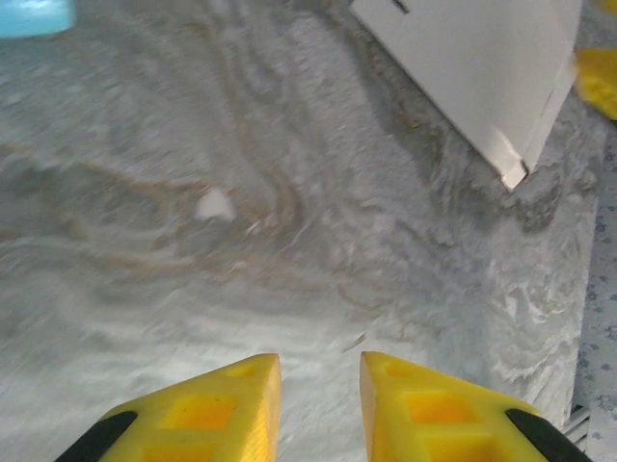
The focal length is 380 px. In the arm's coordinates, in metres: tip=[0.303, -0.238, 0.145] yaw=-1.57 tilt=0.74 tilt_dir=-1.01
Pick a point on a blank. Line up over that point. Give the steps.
Blank: at (482, 67)
Going straight down, the gripper lands at: (165, 284)
Offset right in the image: about 0.282 m
Offset up in the image: about 0.165 m
Image right, in the arm's axes = (cos(yaw), sin(yaw)) = (cos(-1.57), sin(-1.57)) = (0.001, -1.000)
Image up, in the arm's axes = (-sin(yaw), cos(yaw)) = (1.000, 0.001)
Move = offset right * image right + offset up * image up = 0.282 * (0.001, -1.000) + 0.165 * (1.000, 0.001) = (0.165, -0.282) m
New position = tip + move = (0.303, -0.238) + (0.165, -0.282) = (0.468, -0.520) m
Distance to move = sqrt(0.165^2 + (-0.282)^2) = 0.327 m
Lined up before moving (within 0.02 m)? 0.327 >= 0.02, so no
